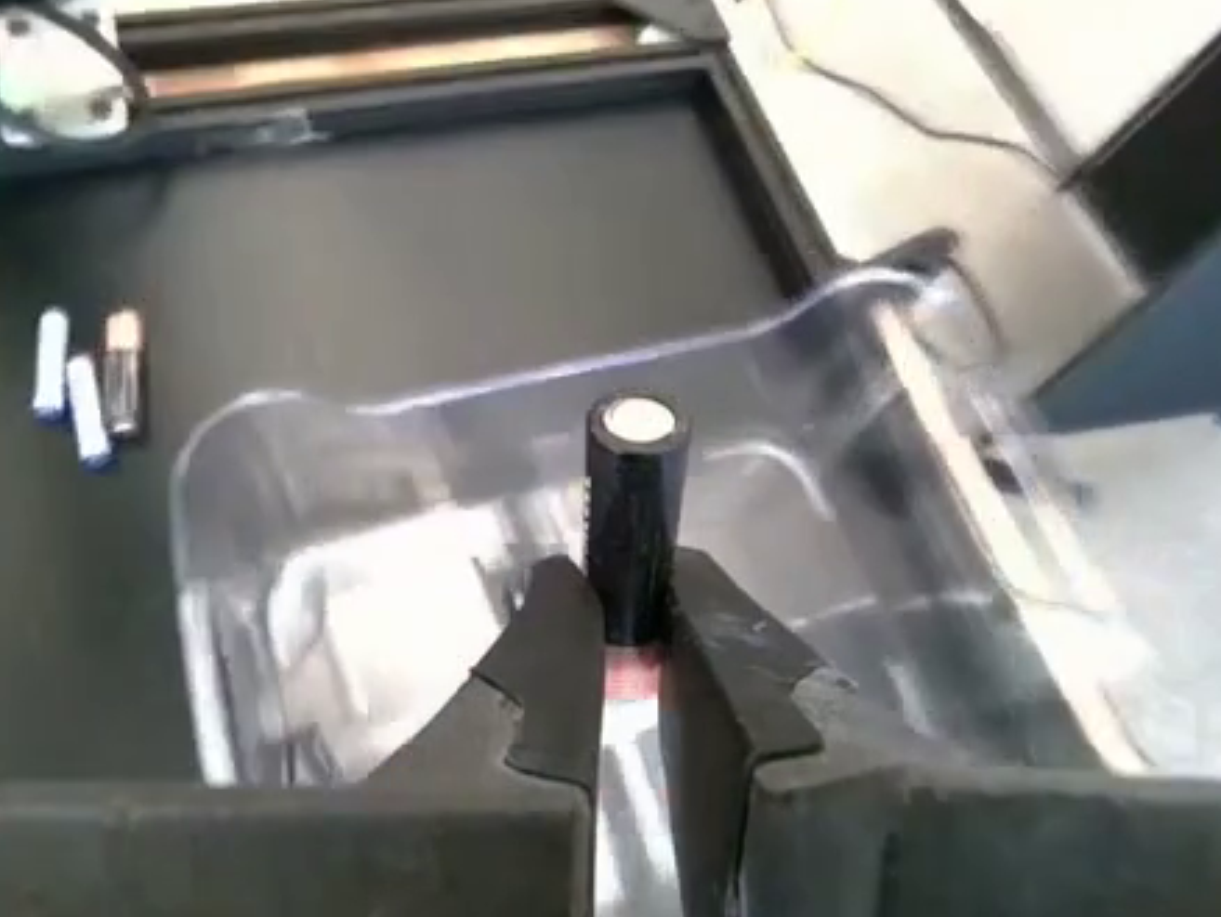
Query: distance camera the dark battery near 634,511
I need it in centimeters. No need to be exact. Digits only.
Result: 9
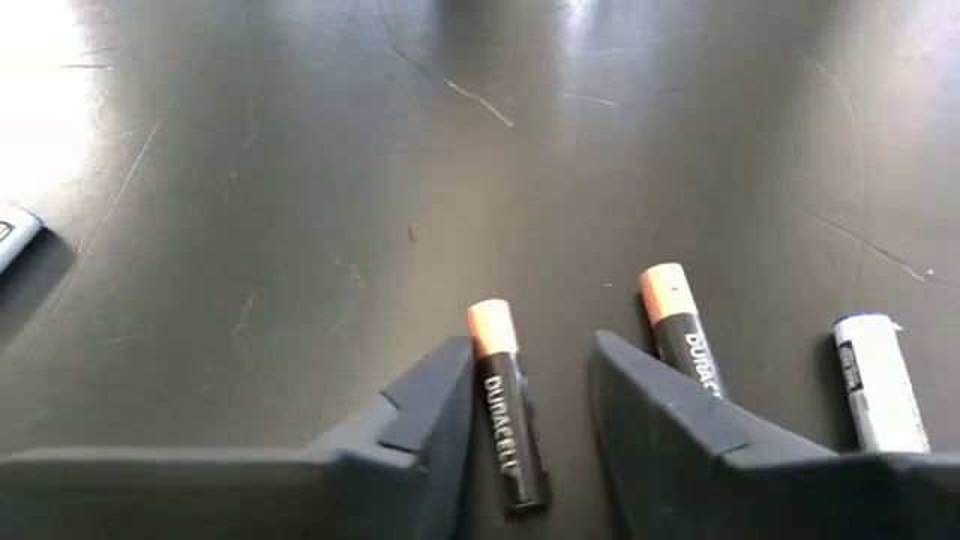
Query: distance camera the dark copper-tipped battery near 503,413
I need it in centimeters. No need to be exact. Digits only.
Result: 9
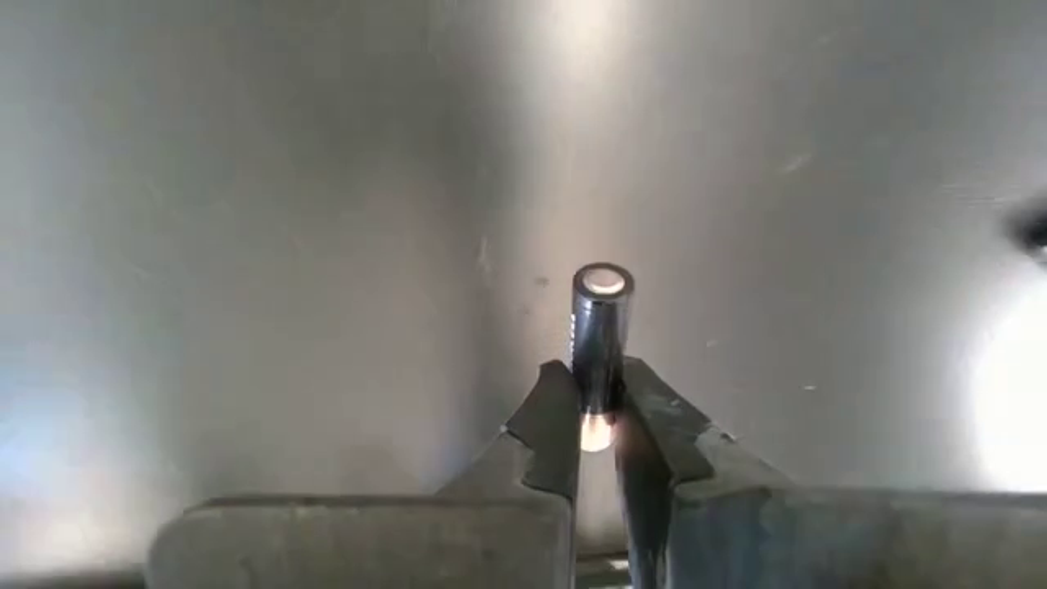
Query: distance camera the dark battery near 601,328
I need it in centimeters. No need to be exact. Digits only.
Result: 9
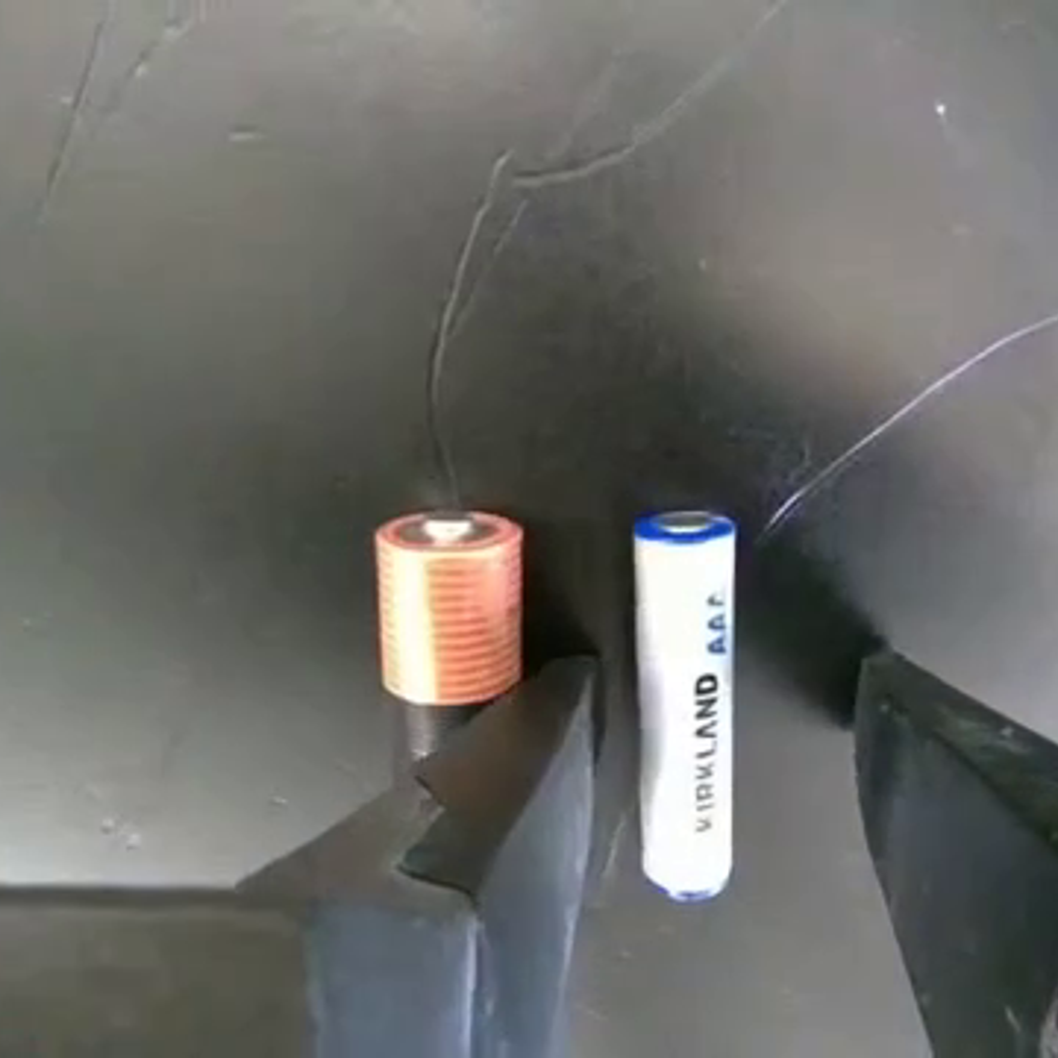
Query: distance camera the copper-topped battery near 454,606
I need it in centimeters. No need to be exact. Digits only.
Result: 9
